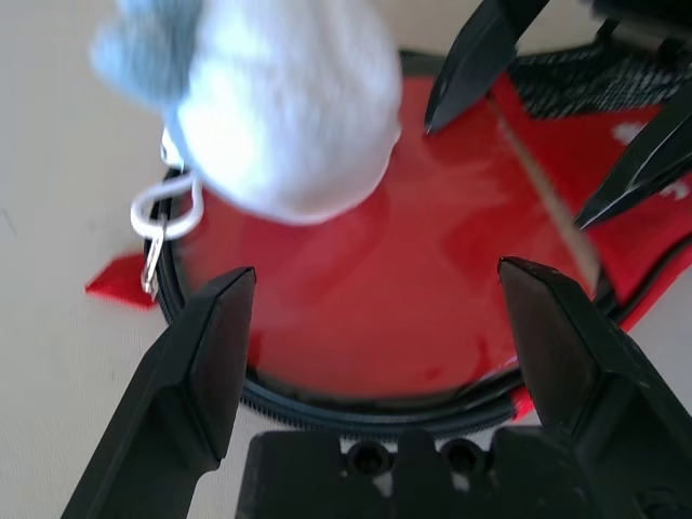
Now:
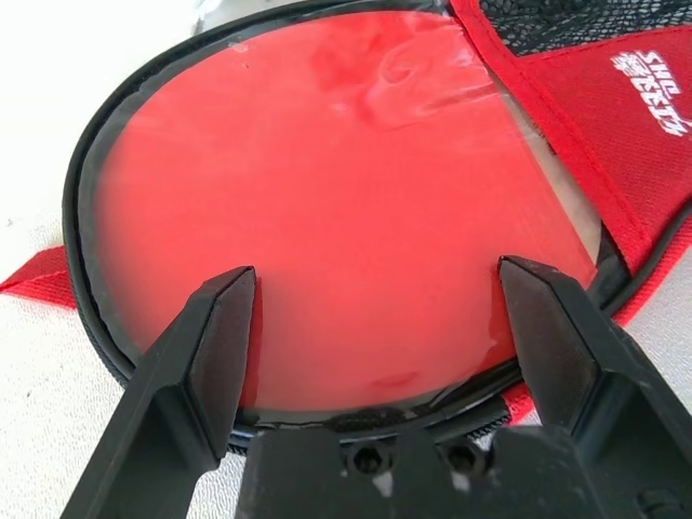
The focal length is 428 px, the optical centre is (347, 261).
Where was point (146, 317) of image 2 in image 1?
hidden
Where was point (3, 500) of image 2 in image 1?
hidden
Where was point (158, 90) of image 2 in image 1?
hidden
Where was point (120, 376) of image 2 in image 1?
hidden
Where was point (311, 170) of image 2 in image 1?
[353, 214]
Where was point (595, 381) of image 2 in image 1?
on the gripper
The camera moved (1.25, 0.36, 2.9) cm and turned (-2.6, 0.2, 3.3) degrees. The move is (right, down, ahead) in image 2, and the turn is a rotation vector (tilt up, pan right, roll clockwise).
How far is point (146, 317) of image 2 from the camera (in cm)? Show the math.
In image 1: hidden, so can't triangulate
Depth by eye ≈ 12.5 cm
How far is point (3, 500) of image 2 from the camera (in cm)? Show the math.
In image 1: hidden, so can't triangulate
Depth by eye ≈ 11.8 cm
